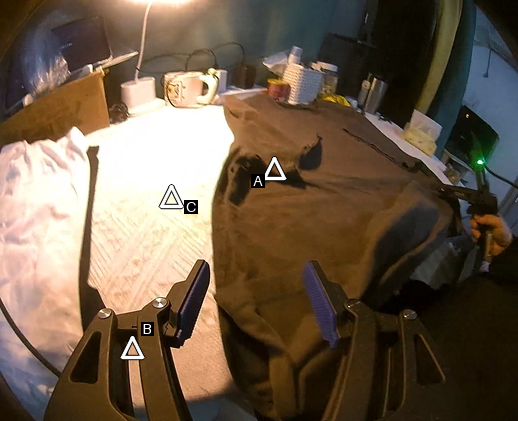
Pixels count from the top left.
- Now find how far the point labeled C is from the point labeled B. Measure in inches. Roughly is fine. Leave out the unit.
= 6
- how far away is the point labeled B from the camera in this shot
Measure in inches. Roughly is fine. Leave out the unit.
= 4
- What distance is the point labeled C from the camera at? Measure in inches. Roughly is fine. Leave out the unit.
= 8
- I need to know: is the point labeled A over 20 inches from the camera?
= No.
